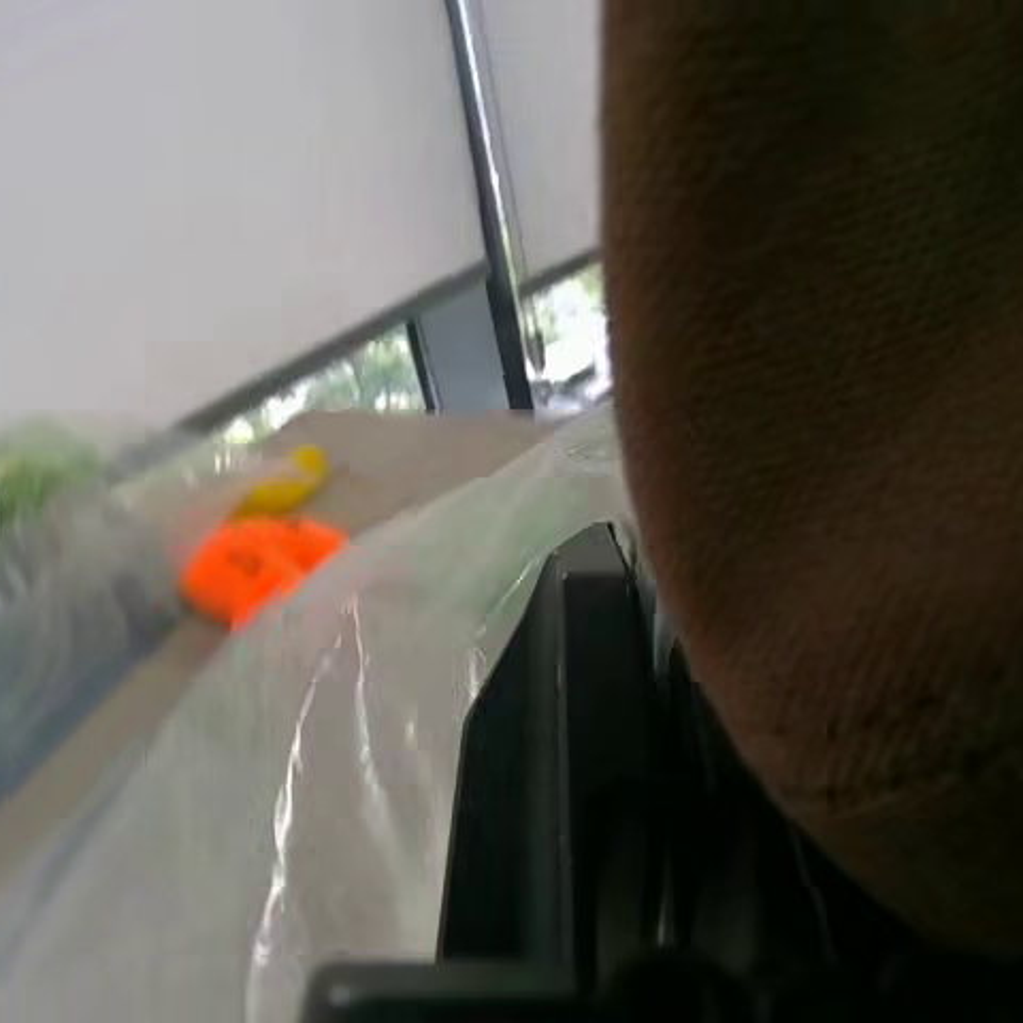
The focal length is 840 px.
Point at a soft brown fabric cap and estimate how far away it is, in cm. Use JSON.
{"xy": [921, 265], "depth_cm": 5.7}
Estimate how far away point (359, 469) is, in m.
0.623
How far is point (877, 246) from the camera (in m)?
0.056
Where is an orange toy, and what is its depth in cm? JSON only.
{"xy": [252, 559], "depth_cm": 44.8}
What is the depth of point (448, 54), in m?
0.940
